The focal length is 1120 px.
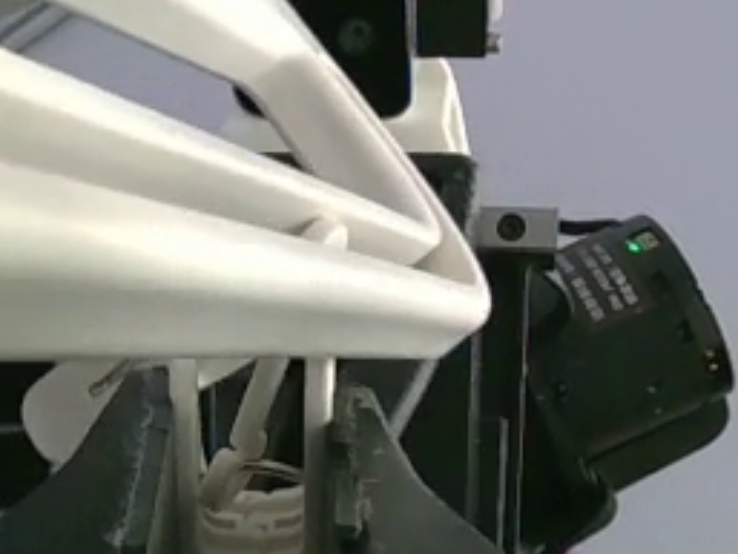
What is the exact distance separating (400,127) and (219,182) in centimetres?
16.2

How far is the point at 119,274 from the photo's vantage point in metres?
0.082

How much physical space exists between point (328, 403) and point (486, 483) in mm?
99

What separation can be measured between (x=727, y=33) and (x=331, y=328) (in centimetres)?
82.6

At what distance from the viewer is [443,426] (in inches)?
8.55

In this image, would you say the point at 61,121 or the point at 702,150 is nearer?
the point at 61,121

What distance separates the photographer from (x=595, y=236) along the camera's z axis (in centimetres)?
30.9

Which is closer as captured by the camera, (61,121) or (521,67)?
(61,121)

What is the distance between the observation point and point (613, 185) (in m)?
0.868

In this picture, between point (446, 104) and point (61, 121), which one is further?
point (446, 104)

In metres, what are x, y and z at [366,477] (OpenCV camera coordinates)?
(0.000, 0.019, 0.105)

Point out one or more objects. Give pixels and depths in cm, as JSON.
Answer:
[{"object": "small white clip", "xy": [268, 515], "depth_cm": 13.2}]

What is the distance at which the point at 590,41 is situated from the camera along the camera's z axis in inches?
34.62

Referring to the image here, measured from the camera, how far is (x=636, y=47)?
2.871 feet

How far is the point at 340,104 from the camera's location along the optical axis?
124 mm

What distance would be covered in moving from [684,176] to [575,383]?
596 millimetres

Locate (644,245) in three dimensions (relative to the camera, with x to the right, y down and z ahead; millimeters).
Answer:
(72, -8, 304)

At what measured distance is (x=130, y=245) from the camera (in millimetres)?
83
